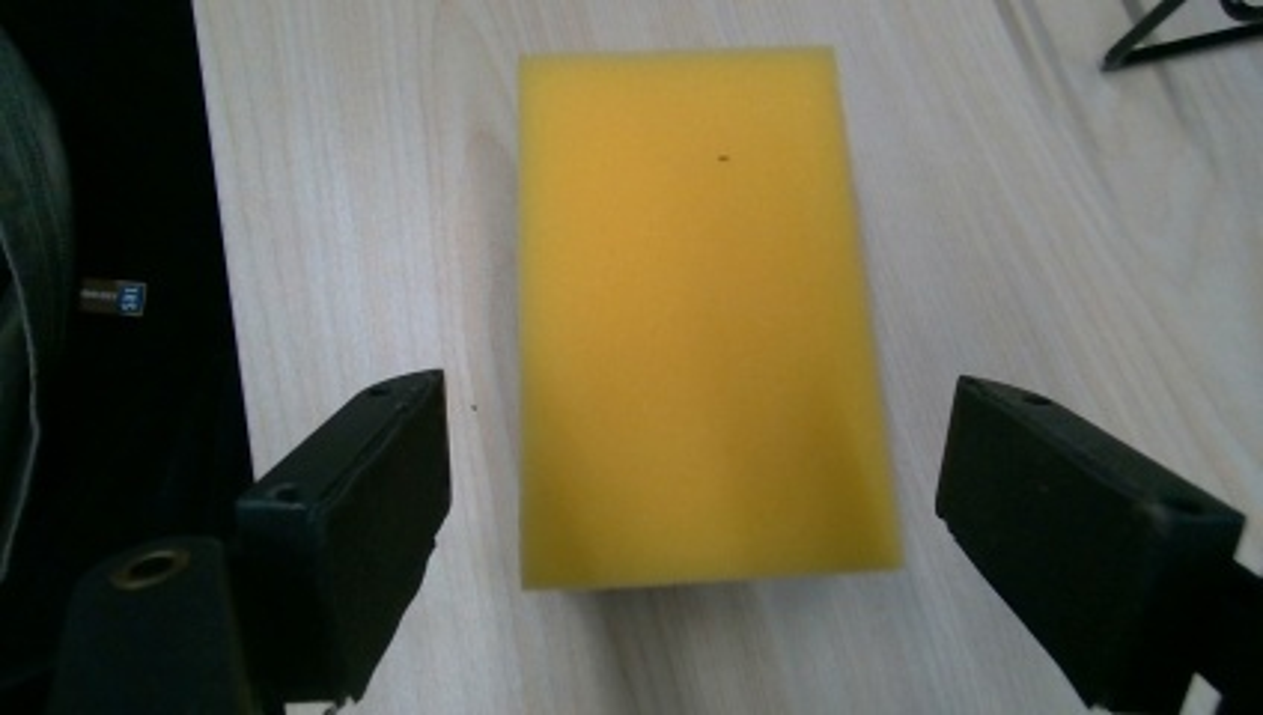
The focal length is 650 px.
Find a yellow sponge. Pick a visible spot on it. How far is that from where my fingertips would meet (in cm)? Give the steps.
Where the fingertips would meet: pixel (681, 394), depth: about 11.2 cm
Yellow sponge: pixel (707, 463), depth: about 12.1 cm
Ahead = object depth - fingertip depth = 12.1 - 11.2 = 0.9 cm
Right of the fingertips: about 0.5 cm
Down from the fingertips: about 1.3 cm
Total distance = sqrt(ahead^2 + right^2 + down^2) = sqrt(0.9^2 + 0.5^2 + 1.3^2) = 1.7 cm
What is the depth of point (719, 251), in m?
0.130
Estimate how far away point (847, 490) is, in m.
0.120
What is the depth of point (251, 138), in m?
0.173
